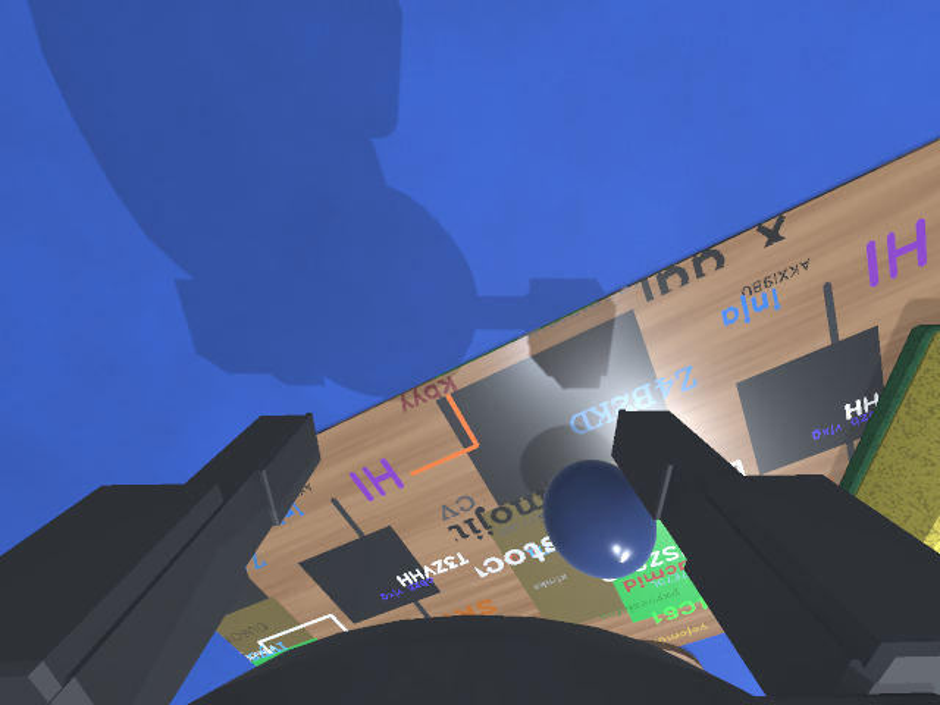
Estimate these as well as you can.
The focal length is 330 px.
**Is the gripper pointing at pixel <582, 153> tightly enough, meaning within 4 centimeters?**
No

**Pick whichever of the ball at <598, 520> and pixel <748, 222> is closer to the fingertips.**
ball at <598, 520>

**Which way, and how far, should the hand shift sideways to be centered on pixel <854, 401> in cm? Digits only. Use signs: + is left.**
-16.7

